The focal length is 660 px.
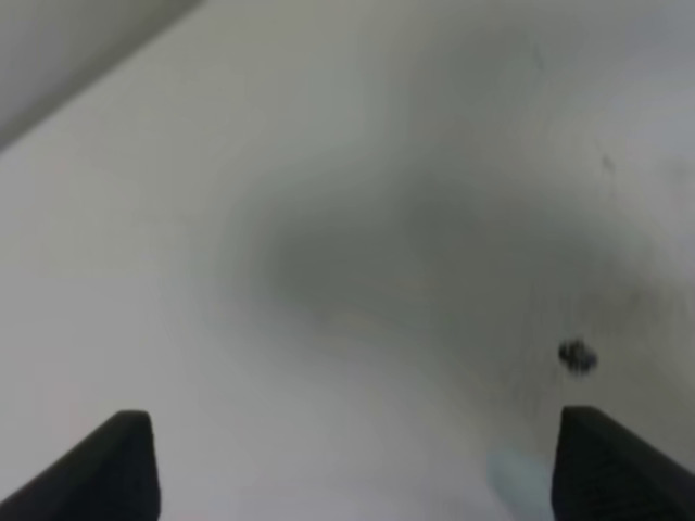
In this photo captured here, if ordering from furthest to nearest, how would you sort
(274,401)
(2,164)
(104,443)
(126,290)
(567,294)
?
1. (2,164)
2. (126,290)
3. (274,401)
4. (567,294)
5. (104,443)

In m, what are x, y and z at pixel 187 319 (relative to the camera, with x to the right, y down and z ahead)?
(-0.068, 0.022, 0.269)

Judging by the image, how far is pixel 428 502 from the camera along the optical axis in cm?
22.3

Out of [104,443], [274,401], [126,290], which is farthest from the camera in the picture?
[126,290]

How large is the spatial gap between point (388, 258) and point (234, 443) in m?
0.09

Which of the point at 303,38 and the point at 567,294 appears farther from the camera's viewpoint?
the point at 303,38

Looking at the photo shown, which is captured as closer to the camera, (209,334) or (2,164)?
(209,334)

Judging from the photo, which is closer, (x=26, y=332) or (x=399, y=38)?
(x=399, y=38)

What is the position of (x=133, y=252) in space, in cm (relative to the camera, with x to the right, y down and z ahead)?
(-9.4, -0.5, 28.3)

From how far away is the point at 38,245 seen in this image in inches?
11.84

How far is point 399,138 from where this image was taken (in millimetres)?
251

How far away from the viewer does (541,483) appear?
0.695ft

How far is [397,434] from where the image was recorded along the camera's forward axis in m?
0.23

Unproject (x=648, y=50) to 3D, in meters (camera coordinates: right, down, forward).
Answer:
(0.100, -0.072, 0.224)

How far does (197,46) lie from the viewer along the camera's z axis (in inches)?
11.47

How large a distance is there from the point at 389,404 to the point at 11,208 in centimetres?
20.3

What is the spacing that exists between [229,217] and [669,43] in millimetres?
173

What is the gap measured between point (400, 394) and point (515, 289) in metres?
0.06

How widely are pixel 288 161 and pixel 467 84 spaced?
76 mm

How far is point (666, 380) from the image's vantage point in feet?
0.67

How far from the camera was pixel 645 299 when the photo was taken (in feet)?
0.69

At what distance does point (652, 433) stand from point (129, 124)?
0.24 m

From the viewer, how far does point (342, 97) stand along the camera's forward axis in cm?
26.2
